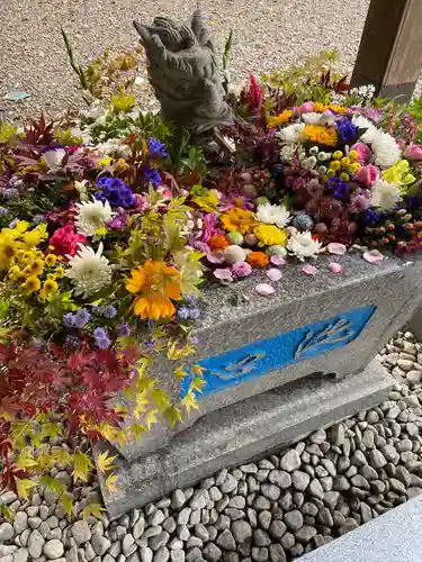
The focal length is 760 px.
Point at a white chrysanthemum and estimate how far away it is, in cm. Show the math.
Pixel: (89, 271)
Opposite edges: (88, 246), (90, 295)
Span in pixels = sqrt((90 - 88)^2 + (295 - 246)^2) = 49 px
Physical span: about 8.8 cm
Depth = focal length * physical span / span in pixels = 760 * 8.8 / 49 = 136.5 cm
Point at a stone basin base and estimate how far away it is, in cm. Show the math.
Pixel: (243, 434)
Opposite edges: (104, 495), (387, 373)
Span in pixels = sqrt((387 - 104)^2 + (495 - 373)^2) = 308 px
Physical span: about 75.0 cm
Depth = focal length * physical span / span in pixels = 760 * 75.0 / 308 = 185.1 cm
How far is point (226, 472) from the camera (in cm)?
184.9
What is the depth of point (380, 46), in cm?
214.1
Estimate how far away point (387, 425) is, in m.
2.01
